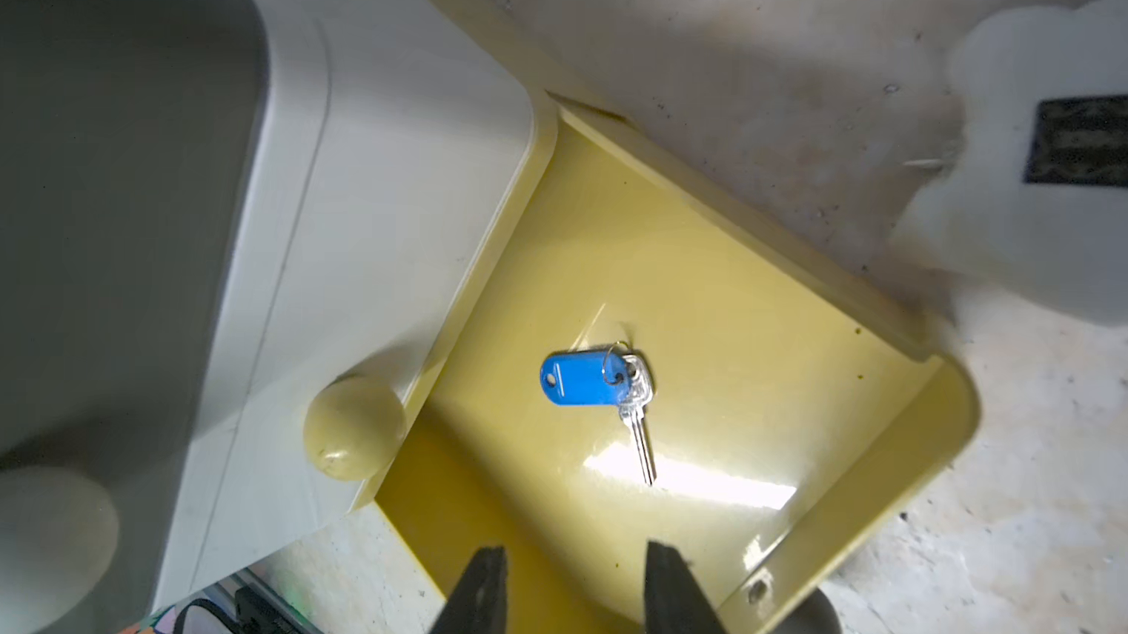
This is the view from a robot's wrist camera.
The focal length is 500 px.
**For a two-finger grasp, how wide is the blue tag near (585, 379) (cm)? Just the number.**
2.4

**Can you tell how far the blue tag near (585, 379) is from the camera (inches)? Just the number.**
8.9

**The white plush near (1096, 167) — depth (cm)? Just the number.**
10.4

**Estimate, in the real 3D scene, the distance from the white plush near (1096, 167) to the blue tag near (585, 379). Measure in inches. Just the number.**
6.7

